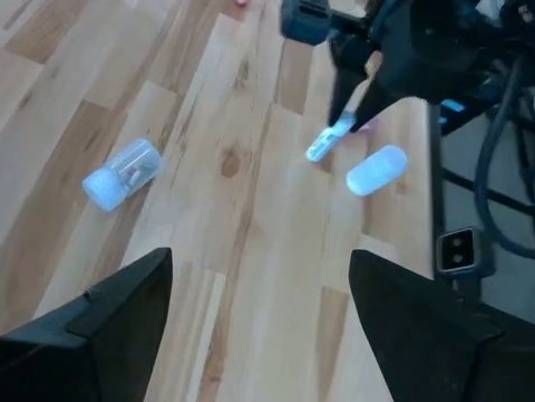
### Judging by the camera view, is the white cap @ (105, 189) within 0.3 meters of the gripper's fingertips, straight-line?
Yes.

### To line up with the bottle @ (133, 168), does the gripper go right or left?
left

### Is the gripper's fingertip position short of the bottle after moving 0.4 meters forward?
No.

